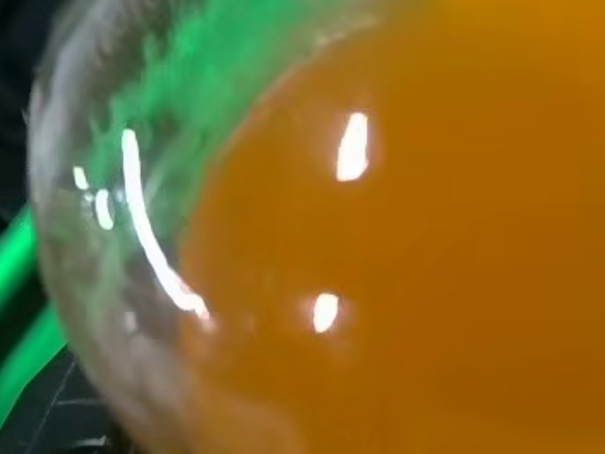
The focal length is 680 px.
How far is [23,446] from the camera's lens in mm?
67

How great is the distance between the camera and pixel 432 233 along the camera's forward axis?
0.073 meters

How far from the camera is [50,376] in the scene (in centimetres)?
7.4

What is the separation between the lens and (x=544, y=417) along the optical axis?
0.060 metres

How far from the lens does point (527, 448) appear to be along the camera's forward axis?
59 mm
